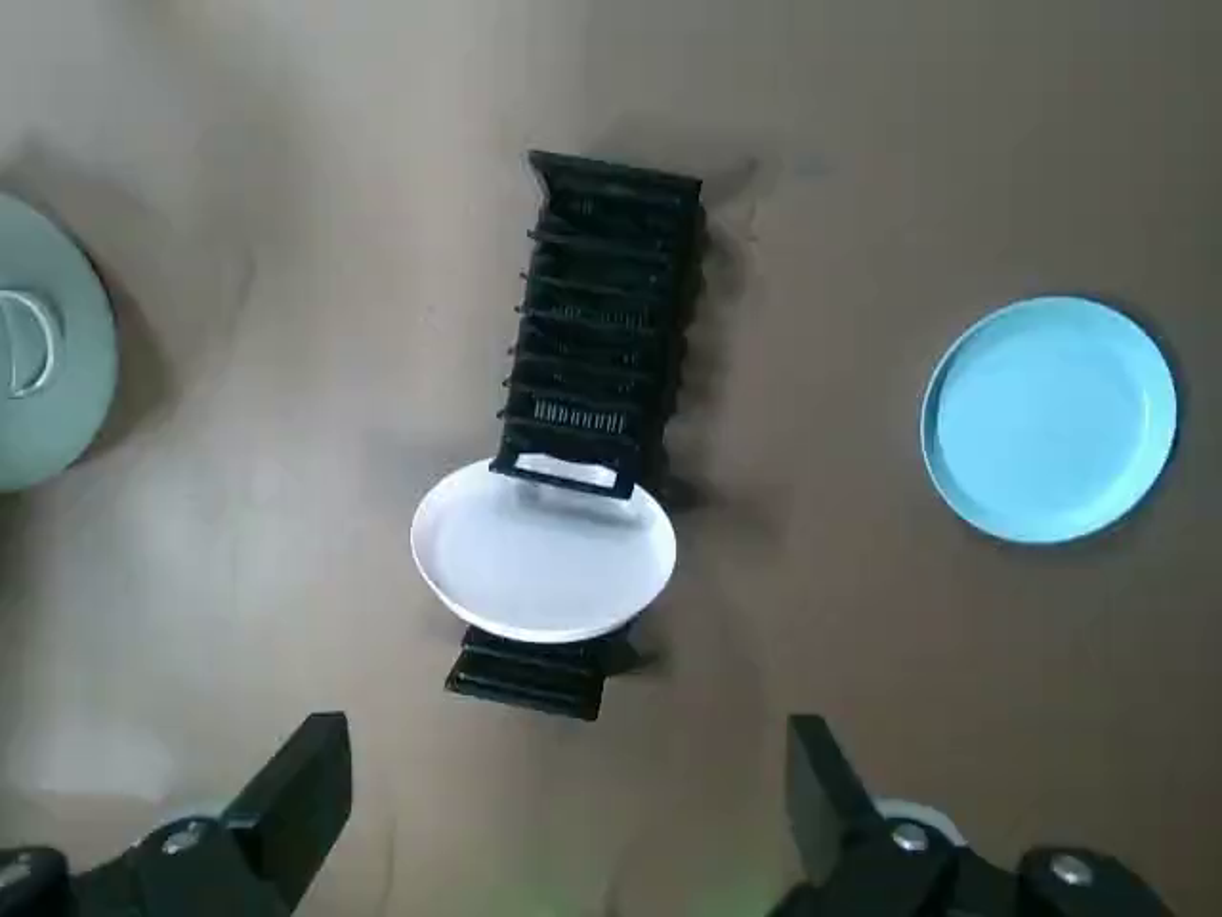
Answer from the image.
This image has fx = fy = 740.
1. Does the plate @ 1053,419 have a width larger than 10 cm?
Yes
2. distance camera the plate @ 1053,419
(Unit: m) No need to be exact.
About 0.57 m
